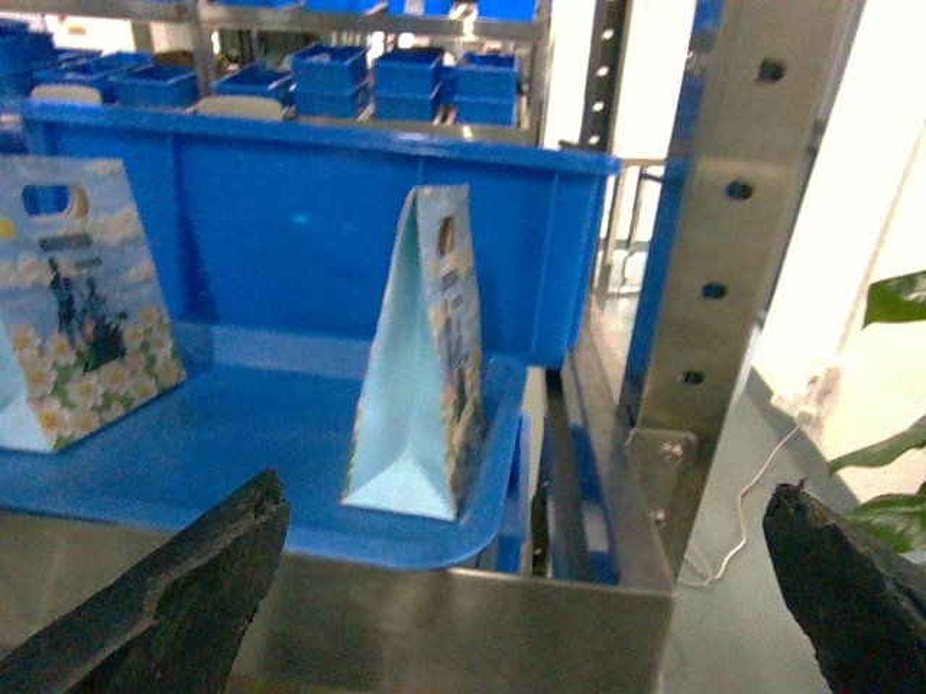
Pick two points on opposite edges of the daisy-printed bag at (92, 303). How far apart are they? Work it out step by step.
Actual span ≈ 16.5 cm
Edges: (92, 159), (92, 433)
Span in the image = 433 - 159 = 274 px
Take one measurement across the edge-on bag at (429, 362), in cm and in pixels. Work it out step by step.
Actual span ≈ 17.4 cm
Edges: (404, 513), (459, 185)
Span in the image = sqrt((459 - 404)^2 + (513 - 185)^2) = 333 px
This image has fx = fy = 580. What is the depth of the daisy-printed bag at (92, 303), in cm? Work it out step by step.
Distance from the camera = focal length * actual span / span in the image = 580 * 16.5 / 274 = 34.9 cm
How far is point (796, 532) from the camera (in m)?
0.09
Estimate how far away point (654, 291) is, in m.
0.31
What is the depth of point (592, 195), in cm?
42.9
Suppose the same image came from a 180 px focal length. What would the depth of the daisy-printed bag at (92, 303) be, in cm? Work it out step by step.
Distance from the camera = focal length * actual span / span in the image = 180 * 16.5 / 274 = 10.8 cm
